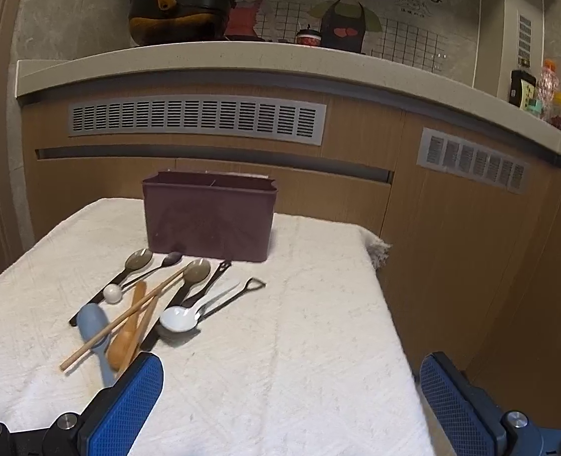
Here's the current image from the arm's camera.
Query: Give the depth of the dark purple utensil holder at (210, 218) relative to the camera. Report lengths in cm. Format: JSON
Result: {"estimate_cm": 40.6}
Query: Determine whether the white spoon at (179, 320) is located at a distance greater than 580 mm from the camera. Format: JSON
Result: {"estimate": false}
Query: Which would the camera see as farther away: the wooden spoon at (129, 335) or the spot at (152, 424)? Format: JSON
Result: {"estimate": "wooden spoon at (129, 335)"}
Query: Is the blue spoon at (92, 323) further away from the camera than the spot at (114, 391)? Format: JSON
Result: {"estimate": true}
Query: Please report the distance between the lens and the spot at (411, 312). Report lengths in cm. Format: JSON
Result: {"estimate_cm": 69.5}
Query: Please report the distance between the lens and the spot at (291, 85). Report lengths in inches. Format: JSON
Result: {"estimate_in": 21.1}
